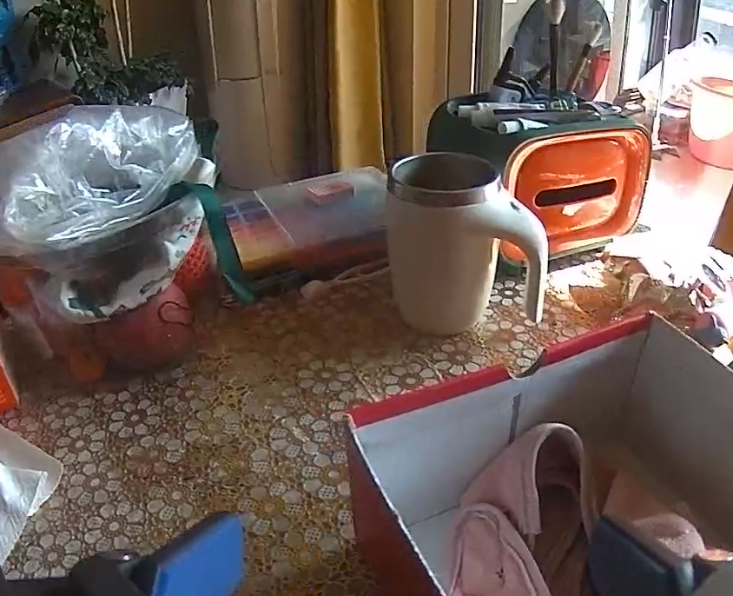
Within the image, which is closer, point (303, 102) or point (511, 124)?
point (511, 124)

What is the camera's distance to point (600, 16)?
6.176ft

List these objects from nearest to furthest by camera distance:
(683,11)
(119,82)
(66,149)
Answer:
(66,149), (119,82), (683,11)

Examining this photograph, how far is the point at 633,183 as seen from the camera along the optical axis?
58.1 cm

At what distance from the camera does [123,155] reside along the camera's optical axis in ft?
1.476

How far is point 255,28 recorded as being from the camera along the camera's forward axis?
152.0 centimetres

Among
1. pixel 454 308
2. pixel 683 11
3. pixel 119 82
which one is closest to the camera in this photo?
pixel 454 308

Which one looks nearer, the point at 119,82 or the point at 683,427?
the point at 683,427

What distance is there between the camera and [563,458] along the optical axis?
0.331m

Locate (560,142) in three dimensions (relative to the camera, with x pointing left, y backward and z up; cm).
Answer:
(-16.0, -51.9, 13.4)

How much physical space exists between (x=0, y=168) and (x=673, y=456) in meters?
0.454

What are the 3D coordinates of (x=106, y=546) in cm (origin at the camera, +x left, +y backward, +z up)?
(16.3, -35.4, -14.6)

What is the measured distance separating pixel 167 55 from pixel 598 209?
135.5 centimetres

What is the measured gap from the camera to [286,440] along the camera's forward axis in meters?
0.426

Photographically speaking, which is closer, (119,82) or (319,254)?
(319,254)

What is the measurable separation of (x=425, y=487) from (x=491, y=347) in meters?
0.189

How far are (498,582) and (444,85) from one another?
152.4 centimetres

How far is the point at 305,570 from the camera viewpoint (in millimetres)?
338

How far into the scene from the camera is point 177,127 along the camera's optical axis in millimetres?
484

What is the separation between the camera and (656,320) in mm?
351

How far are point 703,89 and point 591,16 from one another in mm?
633

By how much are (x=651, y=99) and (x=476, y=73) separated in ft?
3.907

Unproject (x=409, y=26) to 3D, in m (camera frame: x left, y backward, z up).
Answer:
(-0.096, -1.531, 0.686)
